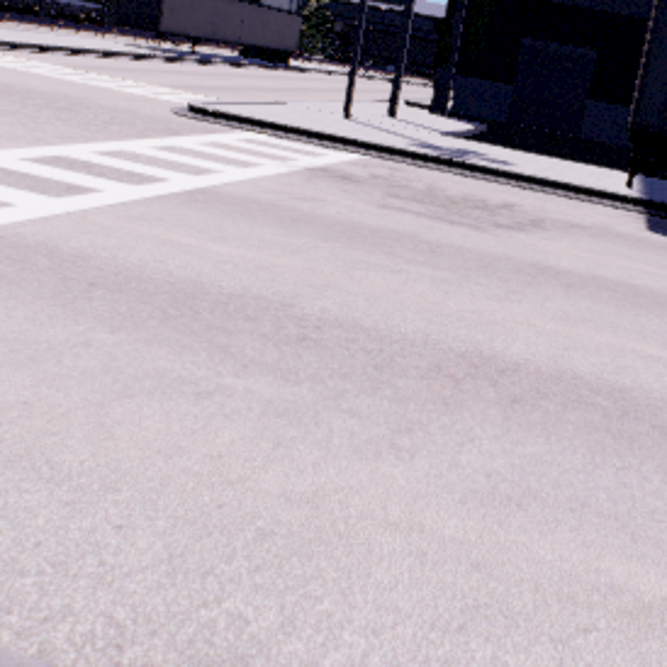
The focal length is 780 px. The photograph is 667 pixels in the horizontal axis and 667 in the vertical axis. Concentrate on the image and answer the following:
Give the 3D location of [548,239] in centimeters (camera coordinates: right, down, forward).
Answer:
(329, -142, 1154)

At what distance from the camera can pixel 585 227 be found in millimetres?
12953

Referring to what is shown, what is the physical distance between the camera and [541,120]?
2924cm

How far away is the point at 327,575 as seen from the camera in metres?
3.88

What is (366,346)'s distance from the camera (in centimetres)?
655

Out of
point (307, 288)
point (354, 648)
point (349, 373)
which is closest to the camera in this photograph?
point (354, 648)

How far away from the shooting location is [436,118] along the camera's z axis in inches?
1133

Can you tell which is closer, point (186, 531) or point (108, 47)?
point (186, 531)

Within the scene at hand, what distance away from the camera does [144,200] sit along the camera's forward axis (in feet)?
34.1

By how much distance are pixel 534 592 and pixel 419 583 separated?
543mm

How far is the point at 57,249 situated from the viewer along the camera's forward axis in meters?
8.03

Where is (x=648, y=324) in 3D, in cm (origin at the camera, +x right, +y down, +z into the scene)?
(338, -7, 802)

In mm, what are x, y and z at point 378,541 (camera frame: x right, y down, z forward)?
(264, 990, 4142)

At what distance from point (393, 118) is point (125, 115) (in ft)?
33.5

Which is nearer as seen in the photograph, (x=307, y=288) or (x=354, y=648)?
(x=354, y=648)

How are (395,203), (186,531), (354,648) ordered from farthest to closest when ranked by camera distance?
(395,203) → (186,531) → (354,648)

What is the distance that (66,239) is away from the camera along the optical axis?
8367mm

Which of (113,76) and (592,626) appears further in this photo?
(113,76)

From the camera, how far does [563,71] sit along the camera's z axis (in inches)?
1117

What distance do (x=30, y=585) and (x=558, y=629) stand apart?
2.20 m

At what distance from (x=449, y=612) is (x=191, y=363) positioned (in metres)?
2.85

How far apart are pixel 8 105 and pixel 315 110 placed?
9.17 meters

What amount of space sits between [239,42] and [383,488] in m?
48.6
